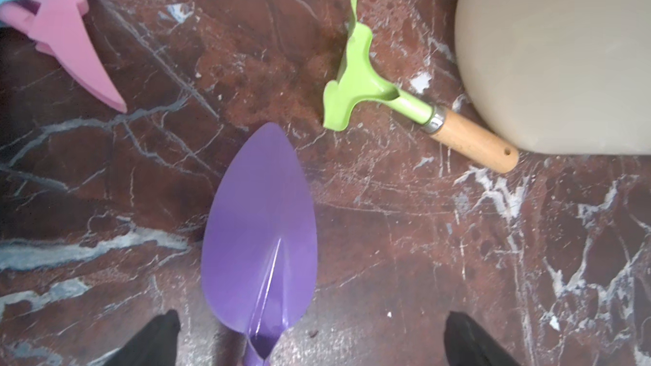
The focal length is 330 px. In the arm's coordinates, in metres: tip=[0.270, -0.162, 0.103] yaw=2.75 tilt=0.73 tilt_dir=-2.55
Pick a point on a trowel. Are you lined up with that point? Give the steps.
Trowel: pixel (258, 230)
Where the gripper would land if it went straight down: (248, 276)
Gap right in the image ≈ 0.006 m
Gap up in the image ≈ 0.019 m
Image right, in the arm's axes = (cos(yaw), sin(yaw)) = (cos(2.75), sin(2.75)) = (-0.924, 0.382)
Image up, in the arm's axes = (-sin(yaw), cos(yaw)) = (-0.382, -0.924)
Move = gap right · image right + gap up · image up = 0.006 · (-0.924, 0.382) + 0.019 · (-0.382, -0.924) = (-0.013, -0.015) m
New position = tip + move = (0.270, -0.162) + (-0.013, -0.015) = (0.257, -0.177) m
Length of the move = √((-0.013)² + (-0.015)²) = 0.01985 m
Lined up (within 0.02 m)? 0.01985 < 0.02, so yes
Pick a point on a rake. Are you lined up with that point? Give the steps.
Rake: pixel (355, 88)
Where the gripper would land if it went straight down: (248, 276)
Gap right in the image ≈ 0.073 m
Gap up in the image ≈ 0.098 m
Image right, in the arm's axes = (cos(yaw), sin(yaw)) = (cos(2.75), sin(2.75)) = (-0.924, 0.382)
Image up, in the arm's axes = (-sin(yaw), cos(yaw)) = (-0.382, -0.924)
Move = gap right · image right + gap up · image up = 0.073 · (-0.924, 0.382) + 0.098 · (-0.382, -0.924) = (-0.105, -0.063) m
New position = tip + move = (0.270, -0.162) + (-0.105, -0.063) = (0.165, -0.225) m
Length of the move = √((-0.105)² + (-0.063)²) = 0.122 m
Lined up (within 0.02 m)? 0.122 ≥ 0.02, so no
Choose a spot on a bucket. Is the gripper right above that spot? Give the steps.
Bucket: pixel (600, 58)
Where the gripper would land if it went straight down: (248, 276)
Gap right in the image ≈ 0.167 m
Gap up in the image ≈ 0.103 m
Image right, in the arm's axes = (cos(yaw), sin(yaw)) = (cos(2.75), sin(2.75)) = (-0.924, 0.382)
Image up, in the arm's axes = (-sin(yaw), cos(yaw)) = (-0.382, -0.924)
Move = gap right · image right + gap up · image up = 0.167 · (-0.924, 0.382) + 0.103 · (-0.382, -0.924) = (-0.194, -0.031) m
New position = tip + move = (0.270, -0.162) + (-0.194, -0.031) = (0.076, -0.193) m
Length of the move = √((-0.194)² + (-0.031)²) = 0.196 m
Lined up (within 0.02 m)? 0.196 ≥ 0.02, so no
